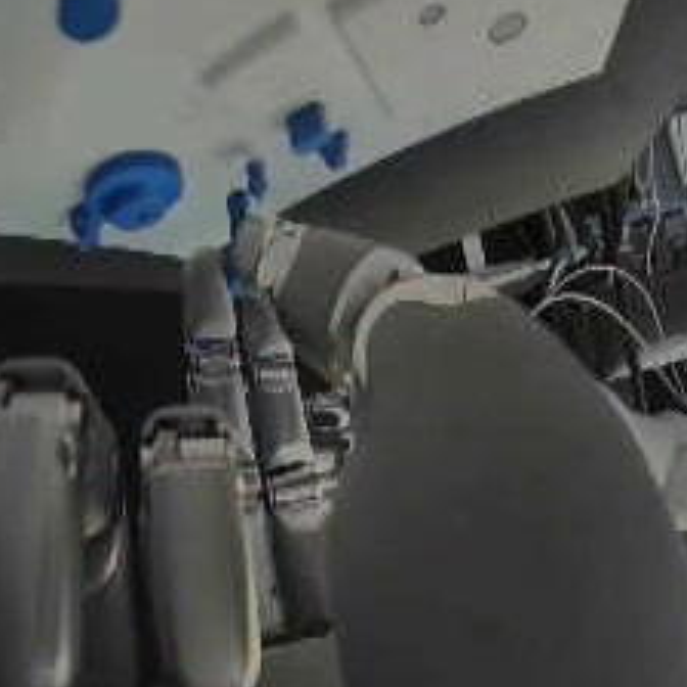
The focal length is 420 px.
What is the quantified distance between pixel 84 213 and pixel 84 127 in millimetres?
69

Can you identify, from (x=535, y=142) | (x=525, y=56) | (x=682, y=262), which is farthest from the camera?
(x=682, y=262)

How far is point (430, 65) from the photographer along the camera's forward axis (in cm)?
22.0

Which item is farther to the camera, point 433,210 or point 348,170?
point 433,210

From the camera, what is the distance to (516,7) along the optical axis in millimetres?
183

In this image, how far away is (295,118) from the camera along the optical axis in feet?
0.731

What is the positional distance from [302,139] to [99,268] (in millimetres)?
231

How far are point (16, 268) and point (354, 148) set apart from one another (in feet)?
0.856

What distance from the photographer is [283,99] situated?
0.217 meters

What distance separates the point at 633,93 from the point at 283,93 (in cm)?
32.3

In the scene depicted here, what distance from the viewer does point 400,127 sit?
28.7 cm

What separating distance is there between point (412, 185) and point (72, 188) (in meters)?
0.312

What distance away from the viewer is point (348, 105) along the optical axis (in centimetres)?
24.0

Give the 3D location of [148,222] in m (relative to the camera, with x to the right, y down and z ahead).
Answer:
(-0.130, -0.066, 0.257)

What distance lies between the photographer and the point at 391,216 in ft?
1.589

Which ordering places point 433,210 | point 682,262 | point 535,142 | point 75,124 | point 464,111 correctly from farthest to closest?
point 682,262, point 433,210, point 535,142, point 464,111, point 75,124

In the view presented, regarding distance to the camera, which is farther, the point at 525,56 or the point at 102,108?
the point at 525,56

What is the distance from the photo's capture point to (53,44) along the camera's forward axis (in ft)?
0.393

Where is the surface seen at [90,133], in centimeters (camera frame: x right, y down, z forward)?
(-12.8, -8.7, 17.9)

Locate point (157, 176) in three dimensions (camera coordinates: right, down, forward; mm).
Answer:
(-110, -81, 227)

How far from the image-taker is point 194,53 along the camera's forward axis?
0.535ft

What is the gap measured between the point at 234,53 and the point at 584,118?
335 millimetres
